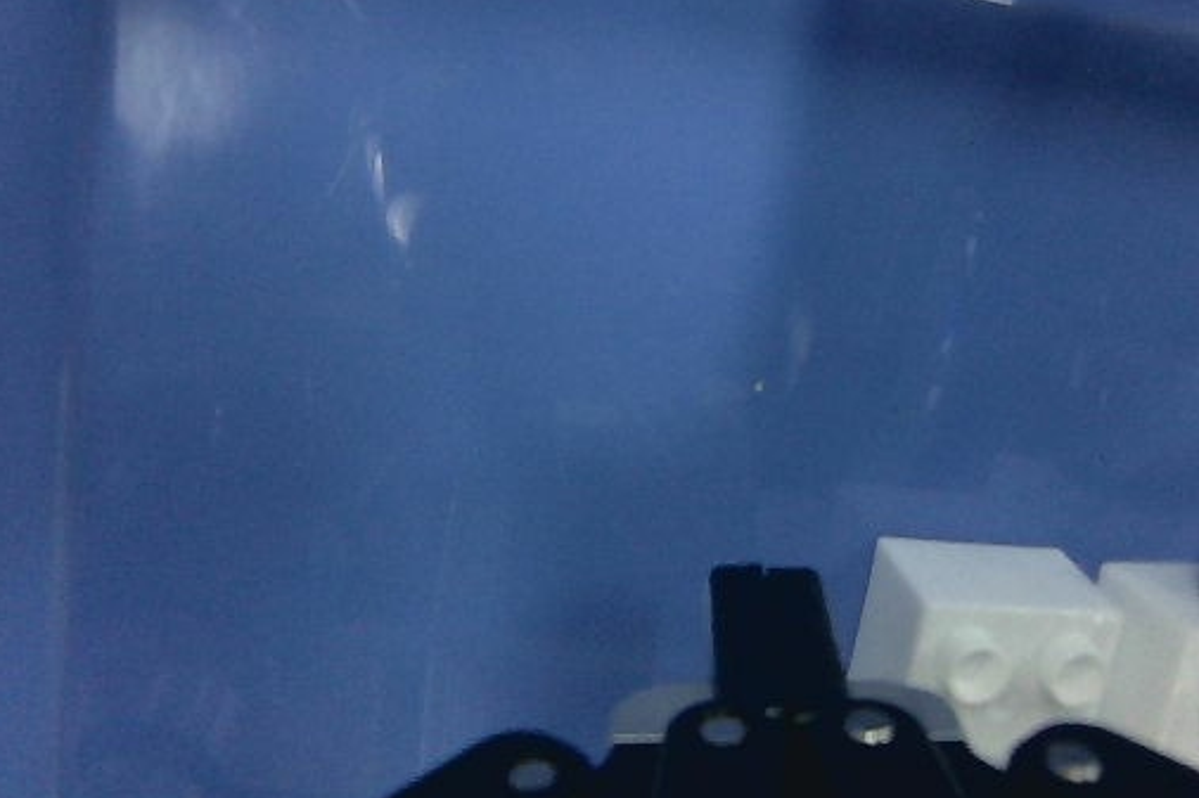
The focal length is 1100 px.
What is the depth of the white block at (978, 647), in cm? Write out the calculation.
True size ≈ 3.6 cm
Edge pixels: (860, 621), (1106, 675)
Apparent size = √((1106 − 860)² + (675 − 621)²) = 252 px
Depth = focal length × true size / apparent size = 1100 × 3.6 / 252 = 15.7 cm
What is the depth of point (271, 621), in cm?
15.7
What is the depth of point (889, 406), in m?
0.167
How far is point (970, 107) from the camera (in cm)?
15.8
